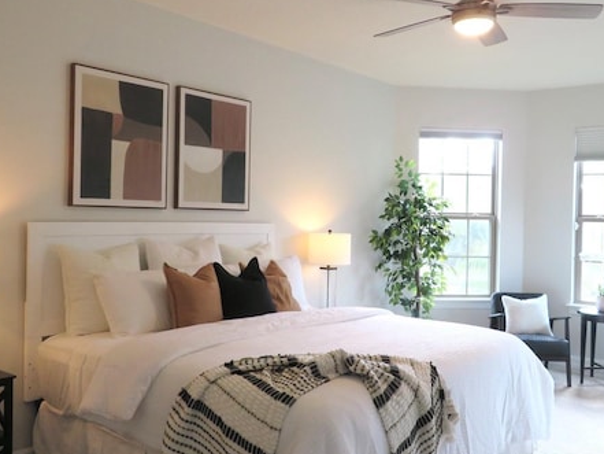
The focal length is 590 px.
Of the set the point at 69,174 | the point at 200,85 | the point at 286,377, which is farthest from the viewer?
the point at 200,85

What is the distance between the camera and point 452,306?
597 centimetres

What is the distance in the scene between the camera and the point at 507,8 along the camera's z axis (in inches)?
118

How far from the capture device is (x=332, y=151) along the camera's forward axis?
525cm

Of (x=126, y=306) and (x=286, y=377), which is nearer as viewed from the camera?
(x=286, y=377)

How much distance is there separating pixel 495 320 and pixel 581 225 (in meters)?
1.41

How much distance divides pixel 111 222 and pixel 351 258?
248 cm

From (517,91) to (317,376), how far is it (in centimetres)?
465

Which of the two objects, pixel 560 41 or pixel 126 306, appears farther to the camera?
pixel 560 41

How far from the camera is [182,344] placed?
2780 mm

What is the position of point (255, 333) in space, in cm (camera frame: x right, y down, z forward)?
(-24, 55, 309)

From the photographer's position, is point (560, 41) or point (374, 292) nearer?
point (560, 41)

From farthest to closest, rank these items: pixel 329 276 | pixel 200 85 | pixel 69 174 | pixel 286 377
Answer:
pixel 329 276, pixel 200 85, pixel 69 174, pixel 286 377

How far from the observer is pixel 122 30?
144 inches

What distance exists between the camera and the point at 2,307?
3.17 metres

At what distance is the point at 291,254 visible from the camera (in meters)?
4.89

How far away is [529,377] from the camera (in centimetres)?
321

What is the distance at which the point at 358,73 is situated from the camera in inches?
215

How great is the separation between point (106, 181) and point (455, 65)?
3114mm

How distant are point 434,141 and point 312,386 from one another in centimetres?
424

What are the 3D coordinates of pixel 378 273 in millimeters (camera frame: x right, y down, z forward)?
(756, 458, 5835)

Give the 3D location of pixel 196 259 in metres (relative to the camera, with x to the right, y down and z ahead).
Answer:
(-0.67, 0.21, 3.81)

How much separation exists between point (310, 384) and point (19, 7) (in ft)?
8.33
